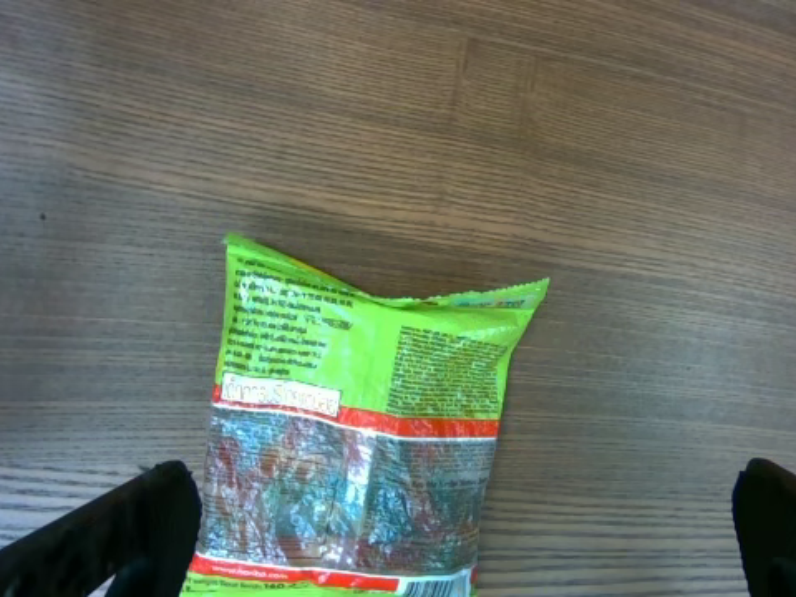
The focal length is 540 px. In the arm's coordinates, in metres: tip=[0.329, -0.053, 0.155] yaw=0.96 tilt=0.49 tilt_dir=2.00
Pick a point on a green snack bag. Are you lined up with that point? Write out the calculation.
Green snack bag: pixel (359, 382)
Going straight down, the gripper lands at: (380, 367)
Gap right in the image: about -0.009 m
Gap up in the image: about -0.006 m
Image right, in the arm's axes = (cos(yaw), sin(yaw)) = (cos(0.96), sin(0.96)) = (0.574, 0.819)
Image up, in the arm's axes = (-sin(yaw), cos(yaw)) = (-0.819, 0.574)
Move = gap right * image right + gap up * image up = -0.009 * (0.574, 0.819) + (-0.006) * (-0.819, 0.574) = (0.000, -0.011) m
Goal = tip + move = (0.329, -0.053) + (0.000, -0.011) = (0.329, -0.064) m
Length of the move = sqrt(0.000^2 + (-0.011)^2) = 0.011 m
Lined up (within 0.02 m)? 0.011 < 0.02, so yes
